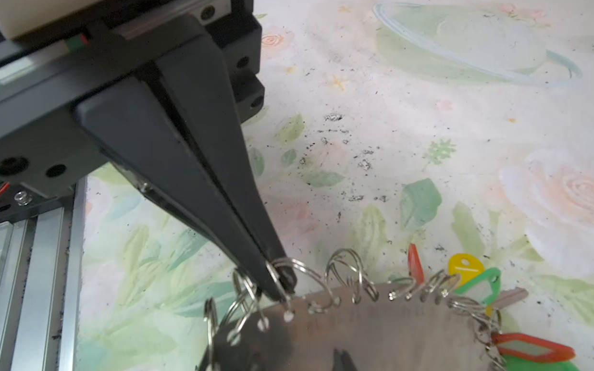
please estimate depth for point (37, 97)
0.089 m
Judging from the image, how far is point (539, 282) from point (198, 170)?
0.228 m
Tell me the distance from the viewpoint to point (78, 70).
0.093 m
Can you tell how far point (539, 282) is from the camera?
0.211 m
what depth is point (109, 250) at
0.255 m
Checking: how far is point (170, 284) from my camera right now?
0.232 m
